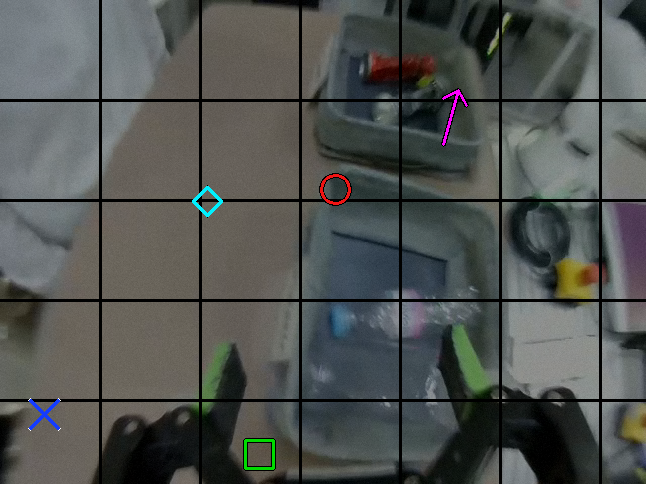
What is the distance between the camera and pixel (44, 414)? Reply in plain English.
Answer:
306 millimetres or so.
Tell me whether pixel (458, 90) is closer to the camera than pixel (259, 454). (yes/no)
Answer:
No
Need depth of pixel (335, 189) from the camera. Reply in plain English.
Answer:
Around 404 millimetres.
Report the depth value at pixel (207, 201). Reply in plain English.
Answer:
I'd say 456 millimetres.
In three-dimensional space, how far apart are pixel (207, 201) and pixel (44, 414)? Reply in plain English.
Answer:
Somewhere around 345 millimetres.
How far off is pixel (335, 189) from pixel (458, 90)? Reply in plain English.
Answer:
315 millimetres
